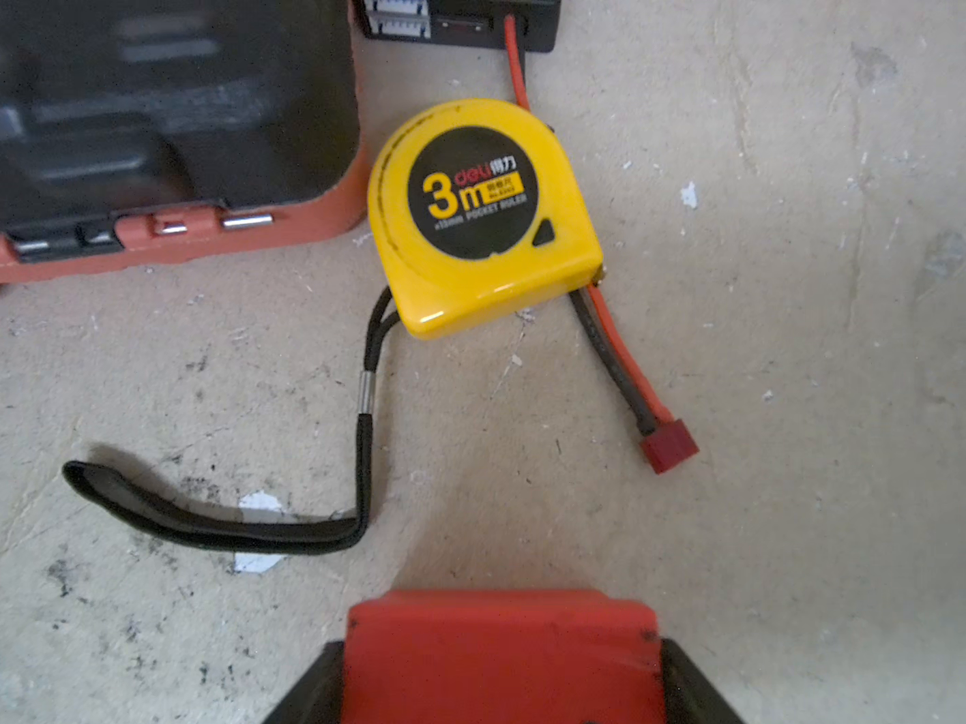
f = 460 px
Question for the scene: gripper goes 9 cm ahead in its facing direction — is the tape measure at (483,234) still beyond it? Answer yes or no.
no

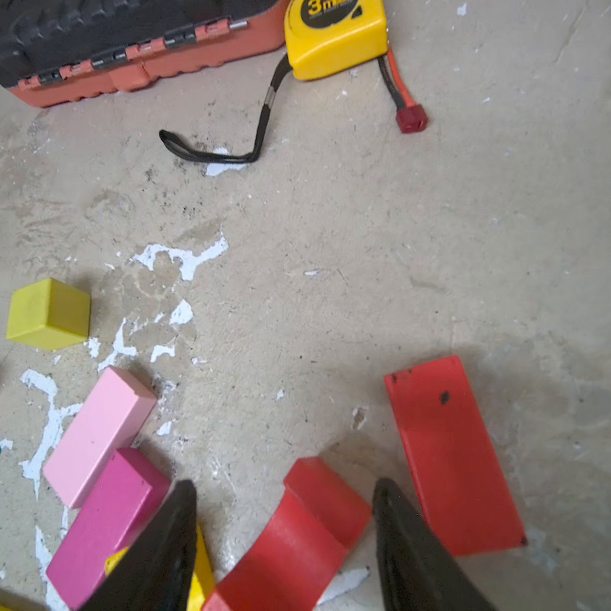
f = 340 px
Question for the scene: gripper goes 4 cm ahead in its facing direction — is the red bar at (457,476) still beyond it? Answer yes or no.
no

